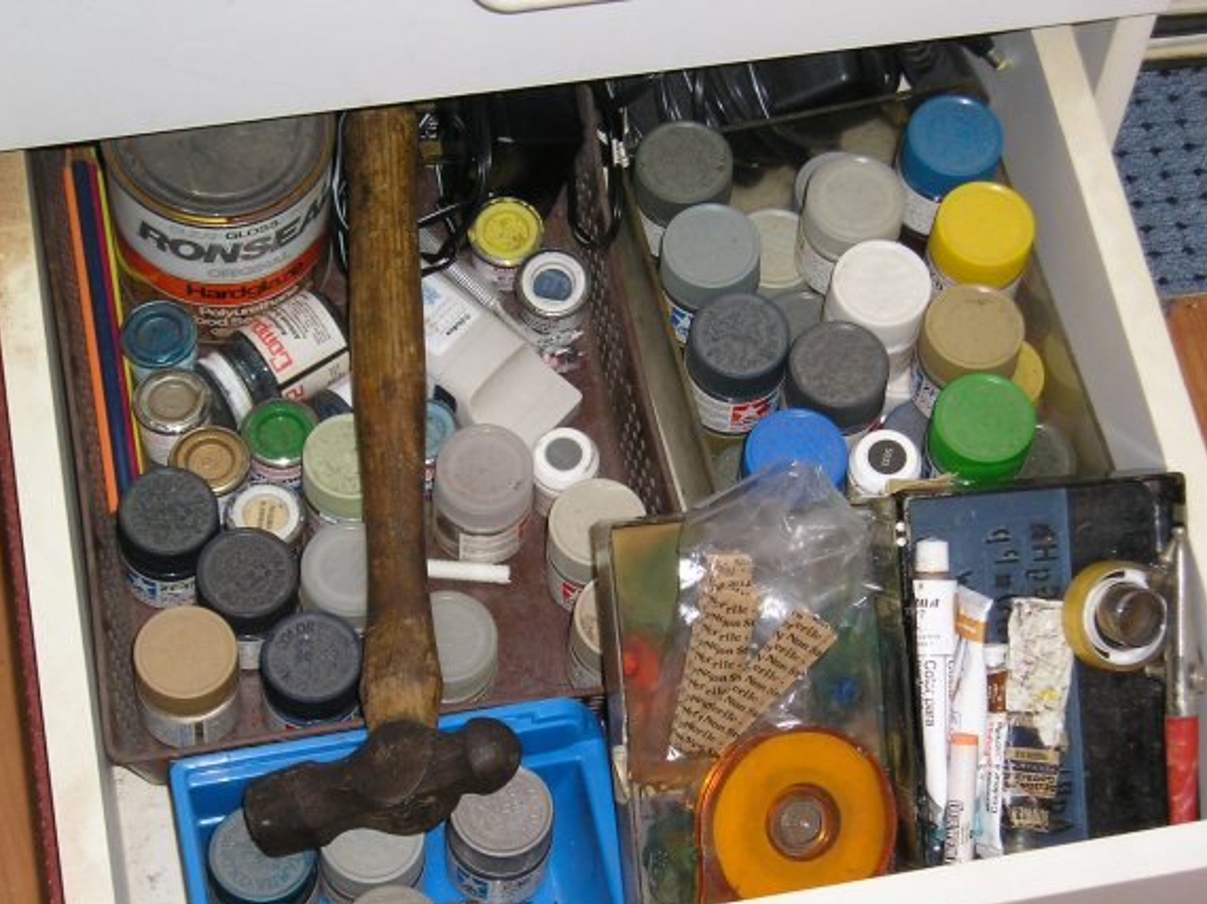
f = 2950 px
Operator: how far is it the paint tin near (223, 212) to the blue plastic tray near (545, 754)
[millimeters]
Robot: That's roughly 247 mm.
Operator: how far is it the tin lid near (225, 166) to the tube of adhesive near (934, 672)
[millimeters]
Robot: That's roughly 338 mm.
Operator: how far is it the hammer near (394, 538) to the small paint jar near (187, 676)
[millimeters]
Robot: That's roughly 97 mm.
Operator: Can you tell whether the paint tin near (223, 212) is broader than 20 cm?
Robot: No
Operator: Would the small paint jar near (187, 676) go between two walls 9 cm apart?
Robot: Yes
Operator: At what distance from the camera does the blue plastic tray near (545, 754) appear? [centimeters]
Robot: Somewhere near 116.9 cm.
